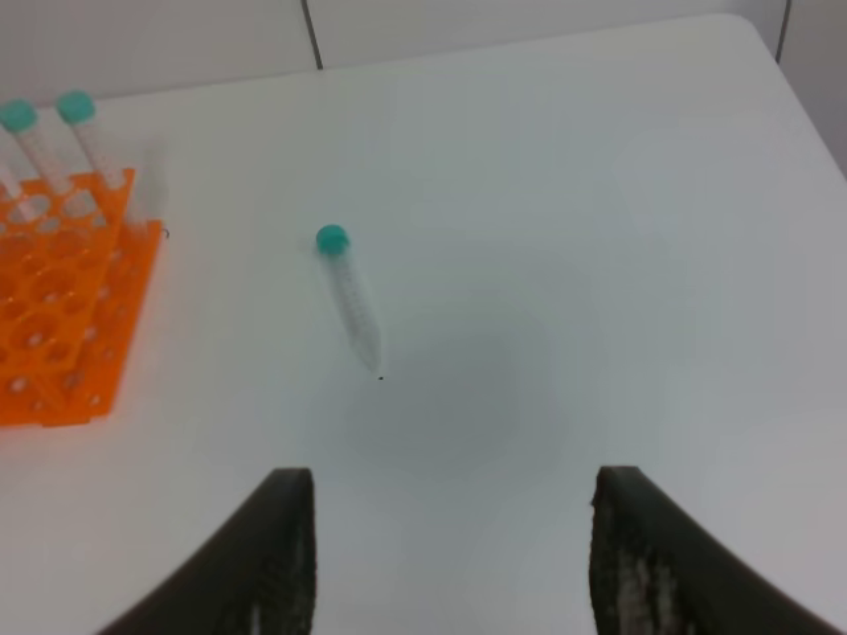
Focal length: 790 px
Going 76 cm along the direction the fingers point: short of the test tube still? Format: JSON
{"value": false}

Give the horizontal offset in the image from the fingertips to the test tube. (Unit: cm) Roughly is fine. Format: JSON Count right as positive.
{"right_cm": -5}

